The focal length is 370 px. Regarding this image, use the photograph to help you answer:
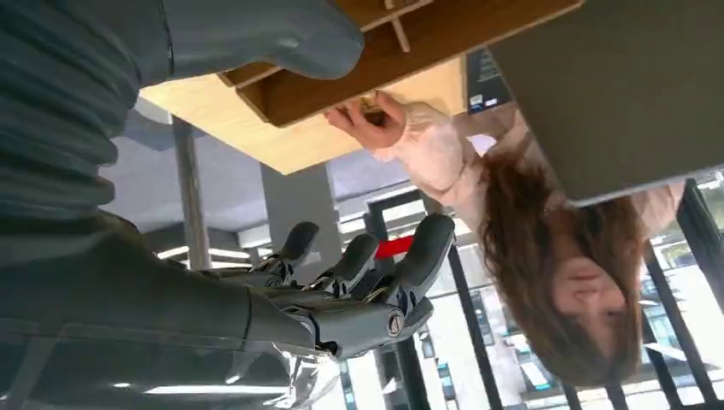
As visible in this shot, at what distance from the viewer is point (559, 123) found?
0.24 meters

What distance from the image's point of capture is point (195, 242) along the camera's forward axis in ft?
4.52

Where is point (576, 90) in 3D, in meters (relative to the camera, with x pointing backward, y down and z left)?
(-0.240, -0.077, -0.140)

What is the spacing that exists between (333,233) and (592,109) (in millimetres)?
879

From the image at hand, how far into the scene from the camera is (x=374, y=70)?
0.22 meters

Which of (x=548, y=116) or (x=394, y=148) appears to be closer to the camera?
(x=548, y=116)

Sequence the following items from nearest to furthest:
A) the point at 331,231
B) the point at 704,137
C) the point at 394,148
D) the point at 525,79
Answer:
the point at 704,137
the point at 525,79
the point at 394,148
the point at 331,231

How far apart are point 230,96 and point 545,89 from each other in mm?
325

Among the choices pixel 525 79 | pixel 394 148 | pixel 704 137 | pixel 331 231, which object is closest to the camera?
pixel 704 137

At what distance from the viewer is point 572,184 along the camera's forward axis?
0.698ft

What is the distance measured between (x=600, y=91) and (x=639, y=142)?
0.142 ft

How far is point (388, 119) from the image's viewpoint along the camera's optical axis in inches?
20.74

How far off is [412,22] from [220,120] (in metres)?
0.32

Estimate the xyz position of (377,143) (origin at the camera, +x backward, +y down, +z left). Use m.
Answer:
(-0.526, -0.092, -0.021)

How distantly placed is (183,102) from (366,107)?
0.23 meters

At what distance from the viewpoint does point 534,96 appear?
0.842 feet

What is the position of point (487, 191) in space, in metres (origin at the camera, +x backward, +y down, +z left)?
(-0.707, -0.031, -0.240)

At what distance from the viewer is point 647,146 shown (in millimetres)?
205

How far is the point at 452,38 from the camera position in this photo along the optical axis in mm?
205

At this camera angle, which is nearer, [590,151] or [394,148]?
[590,151]

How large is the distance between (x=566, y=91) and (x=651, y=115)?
0.169ft

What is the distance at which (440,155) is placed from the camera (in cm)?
61.6
